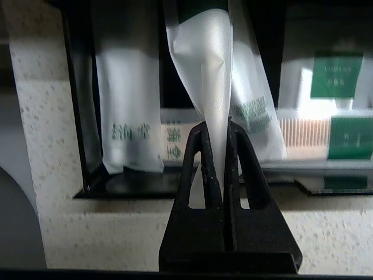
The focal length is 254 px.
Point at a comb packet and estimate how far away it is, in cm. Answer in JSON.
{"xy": [339, 133], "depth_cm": 15.7}
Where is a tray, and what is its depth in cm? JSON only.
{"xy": [169, 182], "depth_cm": 14.9}
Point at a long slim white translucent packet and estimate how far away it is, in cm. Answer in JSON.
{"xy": [205, 66], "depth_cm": 11.6}
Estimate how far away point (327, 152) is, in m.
0.161
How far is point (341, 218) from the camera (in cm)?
20.3
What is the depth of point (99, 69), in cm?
14.4
